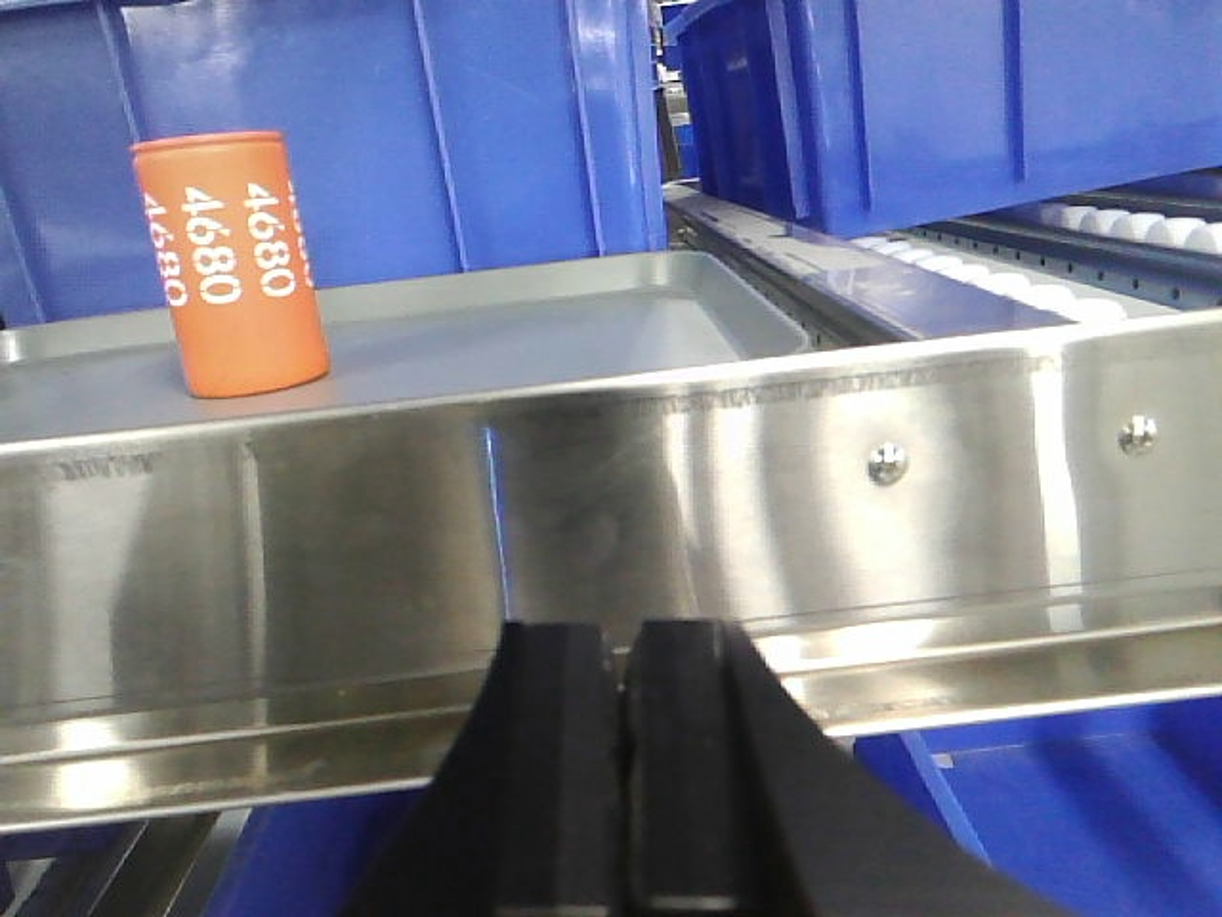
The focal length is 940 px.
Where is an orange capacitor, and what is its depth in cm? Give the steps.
Location: (231, 262)
Edges: (205, 134), (259, 393)
Span in the image = sqrt((259 - 205)**2 + (393 - 134)**2) = 265 px
Real span ~ 8.1 cm
Depth = focal length * real span / span in the image = 940 * 8.1 / 265 = 28.7 cm
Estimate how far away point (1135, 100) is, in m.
0.603
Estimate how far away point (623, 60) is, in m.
0.432
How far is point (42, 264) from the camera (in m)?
0.451
